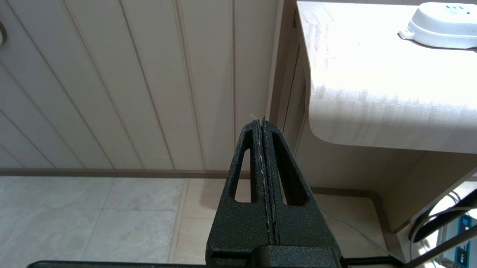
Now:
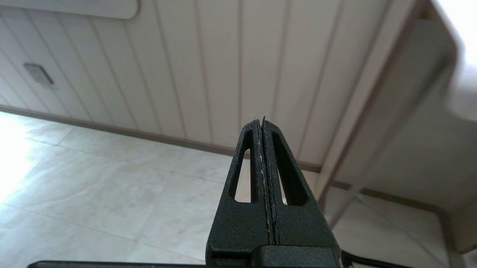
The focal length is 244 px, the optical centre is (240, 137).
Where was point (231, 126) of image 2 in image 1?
[158, 148]
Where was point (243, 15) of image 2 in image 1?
[134, 32]
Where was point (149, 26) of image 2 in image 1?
[27, 55]
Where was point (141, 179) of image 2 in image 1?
[65, 225]
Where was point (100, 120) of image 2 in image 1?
[4, 164]
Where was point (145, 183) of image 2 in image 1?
[70, 229]
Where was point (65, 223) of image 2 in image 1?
out of view
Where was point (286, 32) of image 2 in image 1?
[185, 46]
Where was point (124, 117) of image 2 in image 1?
[34, 157]
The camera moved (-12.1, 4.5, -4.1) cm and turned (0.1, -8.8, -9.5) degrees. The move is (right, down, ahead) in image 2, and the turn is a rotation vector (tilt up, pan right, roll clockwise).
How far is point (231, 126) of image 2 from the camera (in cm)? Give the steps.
In image 1: (158, 148)
Lens distortion: small
Without the rotation = (158, 148) rotated by (-0.1, 8.8, 9.5) degrees = (197, 138)
Parallax in x = 197 - 231 = -34 px
Pixels from centre = 197 - 240 = -43 px
Depth = (focal length * move right - pixels from centre * move ahead) / parallax = (244 * (-12.1) - (-43) * (-4.1)) / (-34) = (-2952.4 - 176.3) / (-34) = -3128.7 / (-34) = 92.0 cm
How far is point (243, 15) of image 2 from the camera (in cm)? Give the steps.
In image 1: (134, 32)
Lens distortion: small
Without the rotation = (134, 32) rotated by (-0.1, 8.8, 9.5) degrees = (193, 25)
Parallax in x = 193 - 243 = -50 px
Pixels from centre = 193 - 240 = -47 px
Depth = (focal length * move right - pixels from centre * move ahead) / parallax = (244 * (-12.1) - (-47) * (-4.1)) / (-50) = (-2952.4 - 192.7) / (-50) = -3145.1 / (-50) = 62.9 cm
